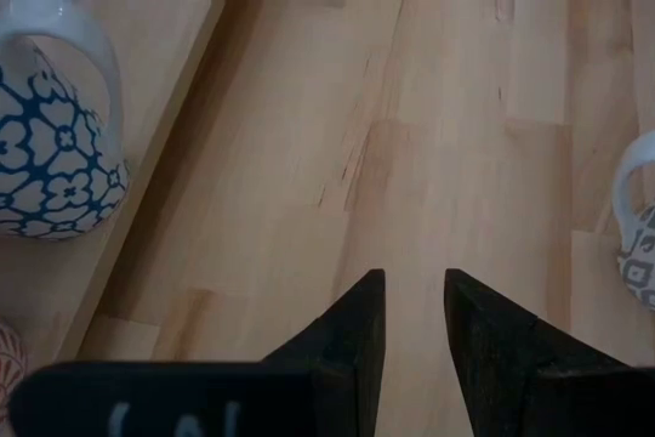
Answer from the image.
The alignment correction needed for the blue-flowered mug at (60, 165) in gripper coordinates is 15.2 centimeters left and 2.1 centimeters up.
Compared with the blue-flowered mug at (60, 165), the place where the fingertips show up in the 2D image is lower.
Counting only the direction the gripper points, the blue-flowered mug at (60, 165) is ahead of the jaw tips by 7.0 centimeters.
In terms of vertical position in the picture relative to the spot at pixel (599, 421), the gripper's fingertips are further up.
